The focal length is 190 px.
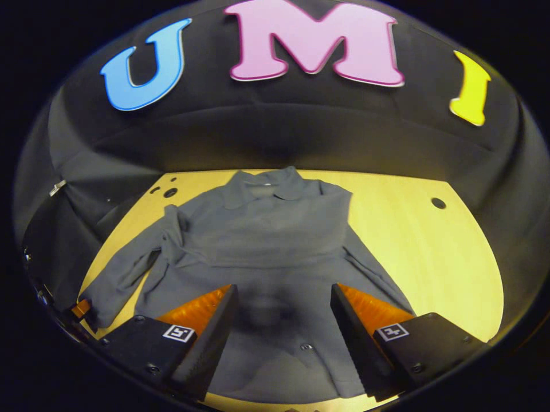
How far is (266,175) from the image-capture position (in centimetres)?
54.5

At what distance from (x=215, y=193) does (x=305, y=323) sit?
421 millimetres

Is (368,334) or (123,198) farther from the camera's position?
(123,198)

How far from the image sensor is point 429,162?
0.424 meters

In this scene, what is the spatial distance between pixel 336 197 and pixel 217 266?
32.3 centimetres

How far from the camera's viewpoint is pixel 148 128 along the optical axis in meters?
0.404

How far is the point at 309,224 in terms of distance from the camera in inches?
14.94

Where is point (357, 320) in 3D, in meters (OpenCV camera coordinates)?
(0.048, 0.076, 0.081)

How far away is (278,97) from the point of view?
0.341 metres

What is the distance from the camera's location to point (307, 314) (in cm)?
23.4

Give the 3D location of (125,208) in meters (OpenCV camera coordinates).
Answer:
(-0.673, 0.004, 0.630)

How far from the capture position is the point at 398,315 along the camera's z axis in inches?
2.87

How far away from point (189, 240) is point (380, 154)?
55.6 cm

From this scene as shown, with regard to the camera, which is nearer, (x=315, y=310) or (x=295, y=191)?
(x=315, y=310)

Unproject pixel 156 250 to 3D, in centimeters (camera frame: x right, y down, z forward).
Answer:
(-27.6, 11.4, 35.1)

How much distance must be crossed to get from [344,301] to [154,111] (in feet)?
1.903

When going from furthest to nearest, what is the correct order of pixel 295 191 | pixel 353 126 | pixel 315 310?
pixel 295 191
pixel 353 126
pixel 315 310

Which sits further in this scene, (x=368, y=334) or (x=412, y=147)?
(x=412, y=147)

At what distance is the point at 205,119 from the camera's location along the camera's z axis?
0.401 meters

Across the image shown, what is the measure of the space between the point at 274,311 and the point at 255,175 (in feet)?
1.384

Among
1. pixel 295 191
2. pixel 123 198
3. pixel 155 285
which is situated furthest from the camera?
pixel 123 198

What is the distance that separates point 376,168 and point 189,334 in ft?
1.989

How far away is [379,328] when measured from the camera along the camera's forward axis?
6.4 centimetres
